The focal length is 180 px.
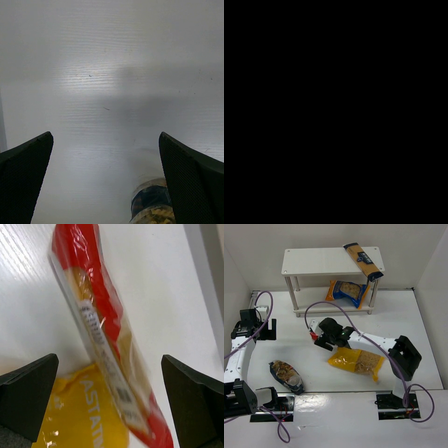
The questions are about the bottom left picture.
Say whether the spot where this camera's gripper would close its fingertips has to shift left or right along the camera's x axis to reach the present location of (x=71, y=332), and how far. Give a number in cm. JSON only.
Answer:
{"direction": "left", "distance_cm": 4.9}

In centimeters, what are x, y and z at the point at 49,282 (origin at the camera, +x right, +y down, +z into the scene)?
(-7.1, -6.1, 20.8)

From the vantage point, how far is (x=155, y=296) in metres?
0.269

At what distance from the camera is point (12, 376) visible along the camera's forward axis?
0.317 ft

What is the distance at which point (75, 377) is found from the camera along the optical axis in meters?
0.222

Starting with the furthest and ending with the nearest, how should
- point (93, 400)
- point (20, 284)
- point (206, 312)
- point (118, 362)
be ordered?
1. point (206, 312)
2. point (93, 400)
3. point (20, 284)
4. point (118, 362)

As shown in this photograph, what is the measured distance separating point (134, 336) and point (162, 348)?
0.060m

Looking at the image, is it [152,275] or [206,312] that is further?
[206,312]

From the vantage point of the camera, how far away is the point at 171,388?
121 millimetres

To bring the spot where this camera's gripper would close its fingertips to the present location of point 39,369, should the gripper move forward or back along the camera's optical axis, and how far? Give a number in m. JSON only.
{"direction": "back", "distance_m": 0.033}

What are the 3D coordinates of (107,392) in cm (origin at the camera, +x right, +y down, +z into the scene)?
(-0.5, 6.9, 22.6)

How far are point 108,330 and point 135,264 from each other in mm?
123

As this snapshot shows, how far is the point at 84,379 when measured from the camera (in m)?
0.221

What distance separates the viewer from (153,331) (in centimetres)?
28.2

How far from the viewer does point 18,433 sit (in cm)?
9.4

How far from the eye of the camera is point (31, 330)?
0.697 ft

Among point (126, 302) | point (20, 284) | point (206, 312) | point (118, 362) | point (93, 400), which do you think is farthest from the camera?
point (206, 312)

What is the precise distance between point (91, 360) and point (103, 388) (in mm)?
45

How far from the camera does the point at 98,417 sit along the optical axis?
8.79 inches

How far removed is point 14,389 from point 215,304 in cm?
34.0

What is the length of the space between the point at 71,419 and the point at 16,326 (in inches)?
4.80

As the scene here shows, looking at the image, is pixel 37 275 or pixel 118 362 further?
pixel 37 275

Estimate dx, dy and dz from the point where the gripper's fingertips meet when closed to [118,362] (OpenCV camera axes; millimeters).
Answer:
(8, 7, 24)

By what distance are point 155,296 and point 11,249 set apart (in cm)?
18.8

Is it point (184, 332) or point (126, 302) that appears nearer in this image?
point (126, 302)

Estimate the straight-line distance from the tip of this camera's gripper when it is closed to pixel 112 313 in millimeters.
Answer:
43

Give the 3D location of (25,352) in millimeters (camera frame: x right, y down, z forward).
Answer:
(-101, 19, 215)
